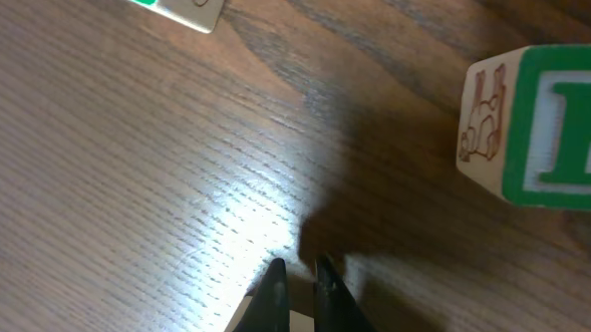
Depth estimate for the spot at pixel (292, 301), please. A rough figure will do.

About 11 centimeters from the camera.

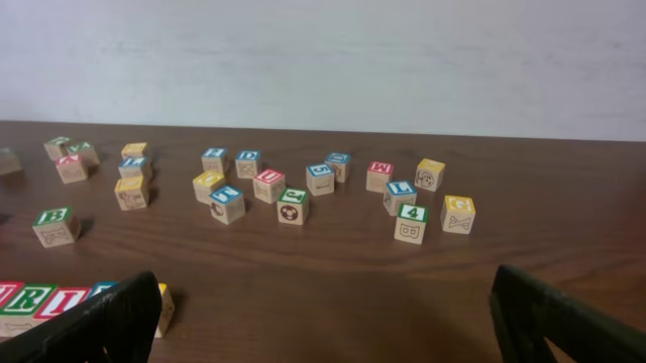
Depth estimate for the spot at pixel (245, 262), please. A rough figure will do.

About 33 centimeters from the camera.

